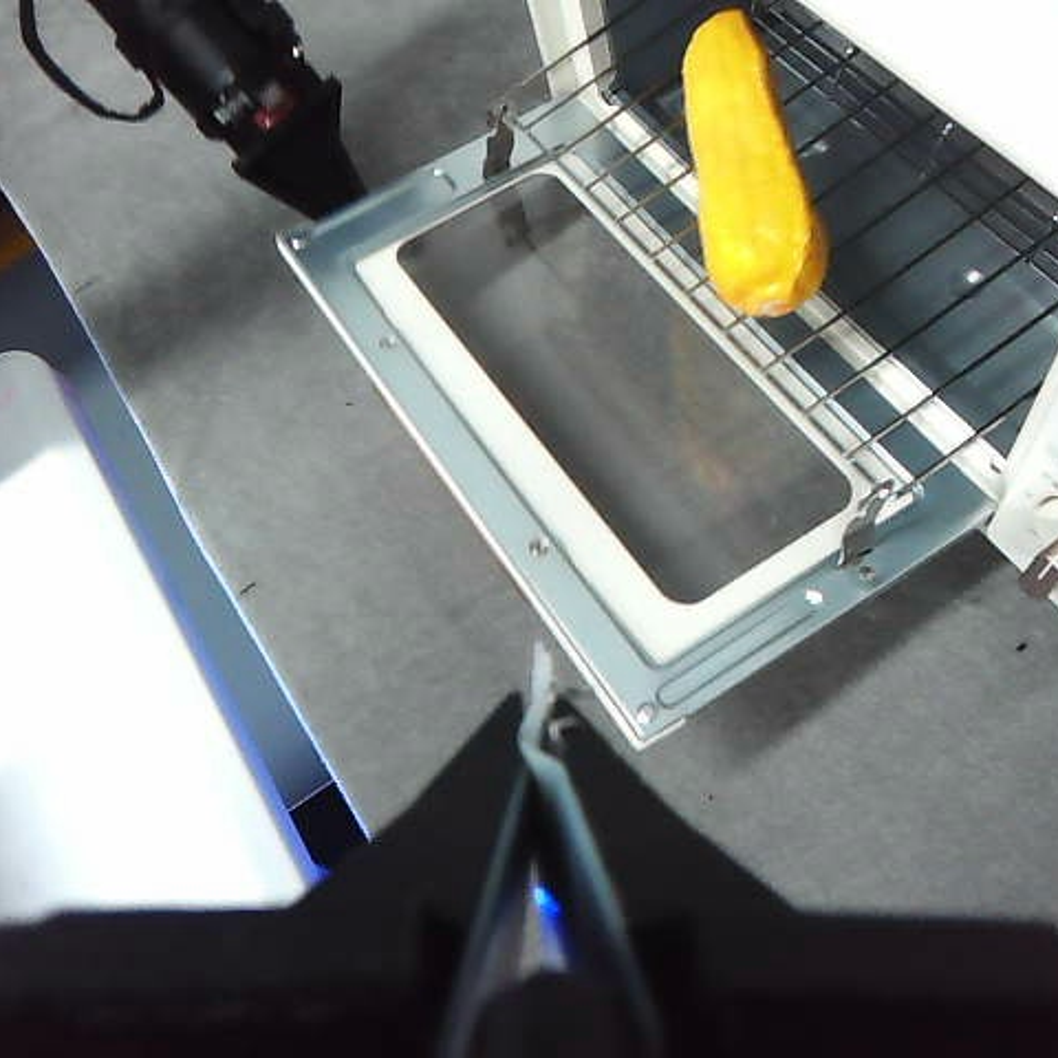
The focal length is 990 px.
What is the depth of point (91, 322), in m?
0.545
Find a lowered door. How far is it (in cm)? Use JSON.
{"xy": [468, 441], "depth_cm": 40.9}
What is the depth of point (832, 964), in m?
0.055
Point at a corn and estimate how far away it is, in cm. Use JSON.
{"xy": [754, 166], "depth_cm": 35.3}
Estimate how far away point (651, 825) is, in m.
0.093
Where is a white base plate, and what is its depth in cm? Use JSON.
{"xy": [40, 664], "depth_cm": 46.9}
